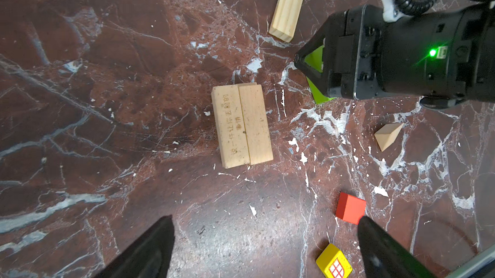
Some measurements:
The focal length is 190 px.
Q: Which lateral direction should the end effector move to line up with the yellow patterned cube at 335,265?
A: Right.
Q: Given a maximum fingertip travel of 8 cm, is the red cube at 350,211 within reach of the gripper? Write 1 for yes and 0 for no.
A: 0
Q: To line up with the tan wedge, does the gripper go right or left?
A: Right.
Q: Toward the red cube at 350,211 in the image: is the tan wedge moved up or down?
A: Down.
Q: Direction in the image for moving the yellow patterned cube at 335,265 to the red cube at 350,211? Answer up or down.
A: Up.
